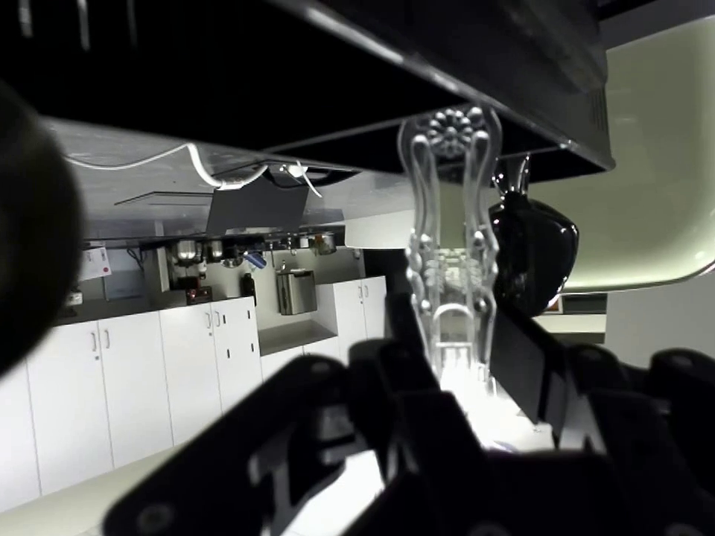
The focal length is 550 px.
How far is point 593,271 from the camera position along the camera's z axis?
363mm

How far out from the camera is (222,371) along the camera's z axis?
156.00 inches

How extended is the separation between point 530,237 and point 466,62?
0.620 feet

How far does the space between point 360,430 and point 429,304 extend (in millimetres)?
48

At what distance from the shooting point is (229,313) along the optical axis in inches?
159.47

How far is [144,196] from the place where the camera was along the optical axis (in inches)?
34.20

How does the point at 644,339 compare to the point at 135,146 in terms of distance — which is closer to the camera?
the point at 135,146

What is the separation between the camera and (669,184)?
0.32m

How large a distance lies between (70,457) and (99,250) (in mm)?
1291

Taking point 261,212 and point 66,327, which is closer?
point 261,212

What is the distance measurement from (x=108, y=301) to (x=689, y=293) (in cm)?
360.9

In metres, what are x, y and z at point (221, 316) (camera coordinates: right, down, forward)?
(-0.995, 0.357, 3.985)

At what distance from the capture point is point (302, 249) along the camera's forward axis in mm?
4958

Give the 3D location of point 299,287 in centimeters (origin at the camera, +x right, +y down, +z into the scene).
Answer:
(-52.0, 17.5, 484.3)

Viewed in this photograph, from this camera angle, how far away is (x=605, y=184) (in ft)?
1.14

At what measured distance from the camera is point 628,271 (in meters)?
0.35

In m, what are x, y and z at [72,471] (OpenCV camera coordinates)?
(-1.625, 1.163, 3.096)

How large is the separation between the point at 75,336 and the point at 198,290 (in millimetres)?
871

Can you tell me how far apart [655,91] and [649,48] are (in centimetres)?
2.5

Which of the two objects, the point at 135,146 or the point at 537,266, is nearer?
the point at 537,266

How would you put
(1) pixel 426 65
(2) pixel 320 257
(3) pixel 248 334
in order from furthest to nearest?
(2) pixel 320 257 > (3) pixel 248 334 > (1) pixel 426 65

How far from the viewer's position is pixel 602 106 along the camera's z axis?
0.22 metres

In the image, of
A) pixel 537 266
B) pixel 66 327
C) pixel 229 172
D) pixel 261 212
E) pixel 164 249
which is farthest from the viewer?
pixel 164 249
